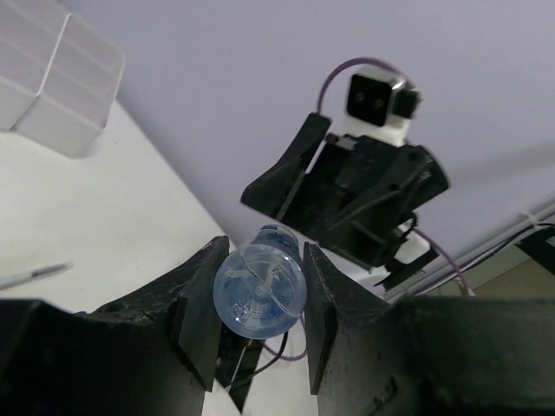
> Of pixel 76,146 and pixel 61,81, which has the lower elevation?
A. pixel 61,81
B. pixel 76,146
B.
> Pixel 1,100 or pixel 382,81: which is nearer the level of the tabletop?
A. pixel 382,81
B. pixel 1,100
B.
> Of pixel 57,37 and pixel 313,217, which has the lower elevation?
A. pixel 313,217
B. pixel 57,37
B.
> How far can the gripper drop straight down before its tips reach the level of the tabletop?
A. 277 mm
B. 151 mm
A.
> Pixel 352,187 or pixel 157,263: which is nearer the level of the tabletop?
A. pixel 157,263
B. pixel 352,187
A.
